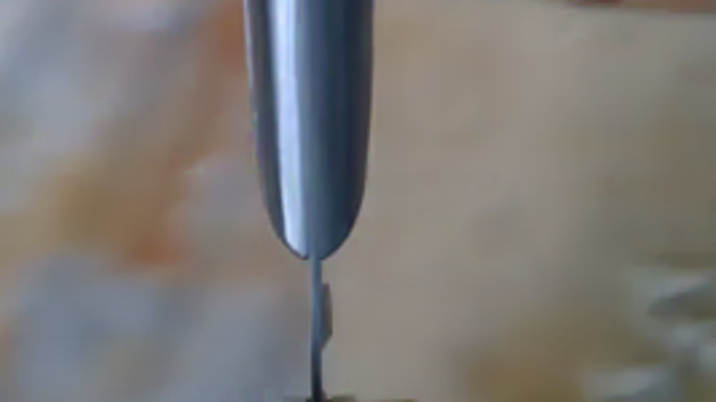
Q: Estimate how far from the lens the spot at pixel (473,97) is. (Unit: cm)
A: 38.2 centimeters
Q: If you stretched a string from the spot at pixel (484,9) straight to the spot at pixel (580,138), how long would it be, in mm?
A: 51 millimeters
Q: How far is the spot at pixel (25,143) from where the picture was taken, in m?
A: 0.405 meters
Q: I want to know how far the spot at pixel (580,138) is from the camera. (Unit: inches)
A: 15.1 inches
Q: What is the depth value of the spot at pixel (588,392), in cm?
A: 39.7 centimeters
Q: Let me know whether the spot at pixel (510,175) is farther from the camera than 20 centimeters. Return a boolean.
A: true
